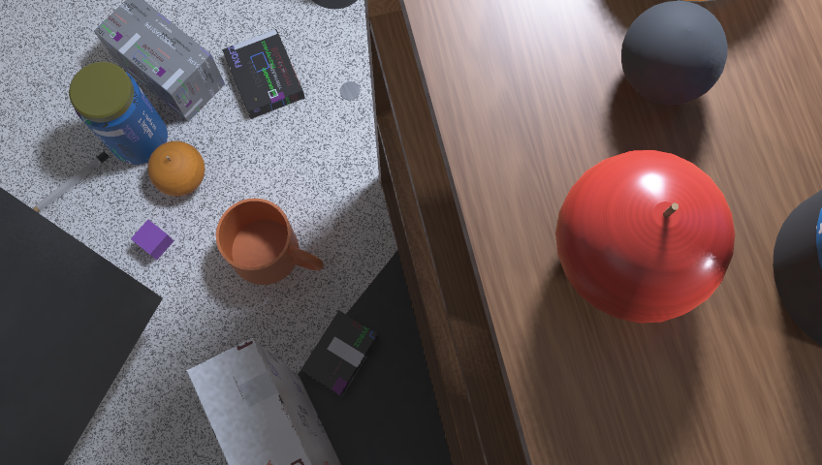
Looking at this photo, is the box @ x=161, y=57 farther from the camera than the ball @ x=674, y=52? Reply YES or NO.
YES
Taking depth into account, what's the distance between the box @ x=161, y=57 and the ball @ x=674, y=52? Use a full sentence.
From the box @ x=161, y=57 to the ball @ x=674, y=52 it is 708 millimetres.
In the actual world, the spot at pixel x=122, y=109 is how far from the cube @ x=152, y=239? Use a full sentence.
The estimated distance from the cube @ x=152, y=239 to the spot at pixel x=122, y=109 is 150 millimetres.
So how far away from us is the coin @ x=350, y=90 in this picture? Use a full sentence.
The picture puts the coin @ x=350, y=90 at a depth of 1010 millimetres.
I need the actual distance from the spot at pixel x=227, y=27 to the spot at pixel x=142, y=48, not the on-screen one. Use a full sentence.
The actual distance between the spot at pixel x=227, y=27 and the spot at pixel x=142, y=48 is close to 127 millimetres.
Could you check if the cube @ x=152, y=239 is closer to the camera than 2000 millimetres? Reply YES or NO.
YES
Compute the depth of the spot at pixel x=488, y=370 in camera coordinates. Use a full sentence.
The distance from the camera to the spot at pixel x=488, y=370 is 541 millimetres.
